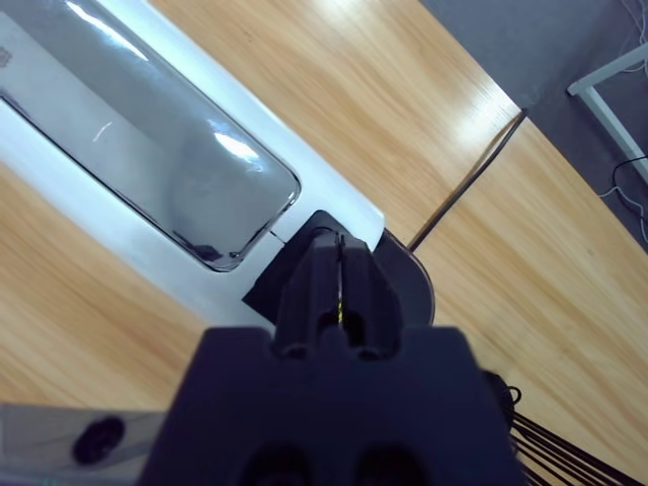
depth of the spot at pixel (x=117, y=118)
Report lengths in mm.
About 111 mm
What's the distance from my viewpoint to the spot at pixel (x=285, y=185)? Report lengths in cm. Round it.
About 12 cm
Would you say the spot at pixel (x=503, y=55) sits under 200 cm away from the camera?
Yes
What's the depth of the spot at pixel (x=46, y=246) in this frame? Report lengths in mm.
About 287 mm
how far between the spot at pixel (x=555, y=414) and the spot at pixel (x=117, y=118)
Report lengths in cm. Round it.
About 55 cm
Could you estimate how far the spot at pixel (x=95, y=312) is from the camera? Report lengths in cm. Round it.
About 30 cm
